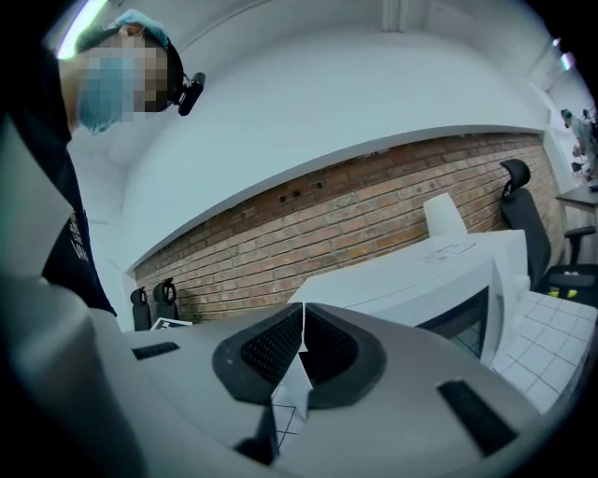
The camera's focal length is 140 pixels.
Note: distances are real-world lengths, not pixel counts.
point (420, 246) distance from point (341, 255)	338 mm
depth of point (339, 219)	628 mm
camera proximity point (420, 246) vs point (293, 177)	point (420, 246)
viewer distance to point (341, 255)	615 mm
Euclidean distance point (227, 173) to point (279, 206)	322 mm
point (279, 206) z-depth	701 mm
